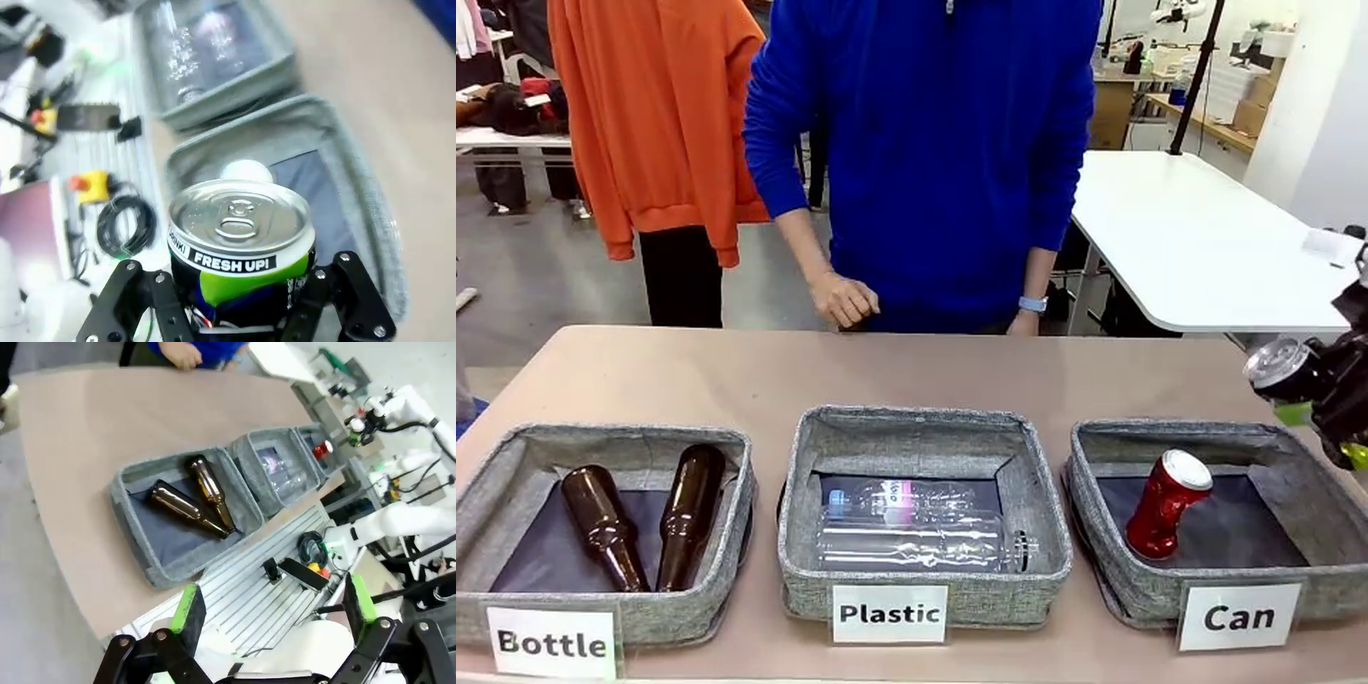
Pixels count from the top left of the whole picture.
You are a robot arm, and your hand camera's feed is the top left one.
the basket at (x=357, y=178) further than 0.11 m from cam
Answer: Yep
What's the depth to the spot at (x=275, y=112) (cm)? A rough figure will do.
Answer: About 29 cm.
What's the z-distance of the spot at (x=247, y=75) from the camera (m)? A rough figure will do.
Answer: Somewhere near 0.29 m.
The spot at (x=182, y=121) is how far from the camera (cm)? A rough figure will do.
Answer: Around 34 cm.
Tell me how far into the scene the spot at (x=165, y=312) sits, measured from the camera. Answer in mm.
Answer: It's 83 mm away.
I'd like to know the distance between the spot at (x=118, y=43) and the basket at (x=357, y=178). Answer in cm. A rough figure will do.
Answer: Looks like 82 cm.
